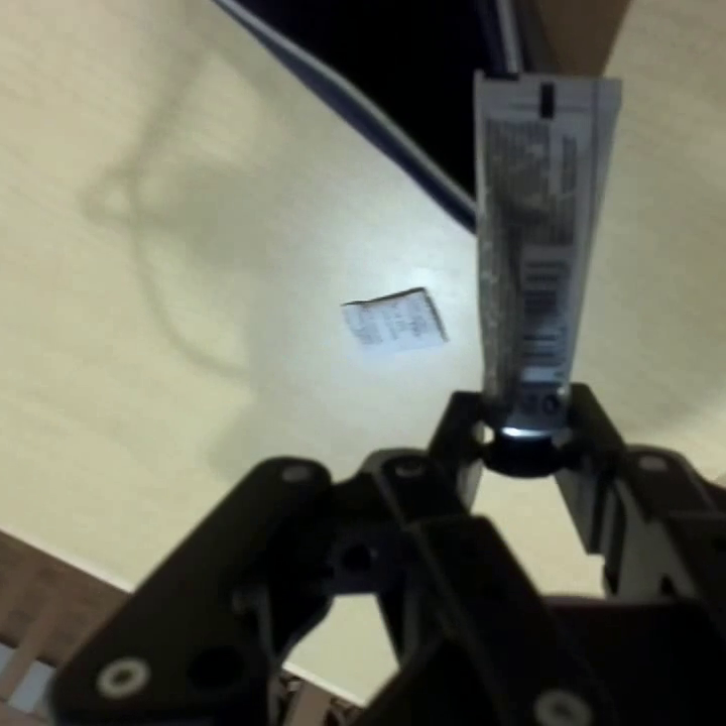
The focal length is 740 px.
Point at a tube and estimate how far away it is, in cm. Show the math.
Position in the image: (535, 232)
Edges: (535, 437), (548, 75)
Size in pixels = √((548 - 535)² + (437 - 75)²) = 362 px
Real size ≈ 7.3 cm
Distance = focal length · real size / size in pixels = 740 · 7.3 / 362 = 14.9 cm
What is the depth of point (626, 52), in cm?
29.2
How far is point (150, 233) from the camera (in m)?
0.399
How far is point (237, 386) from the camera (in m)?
0.449
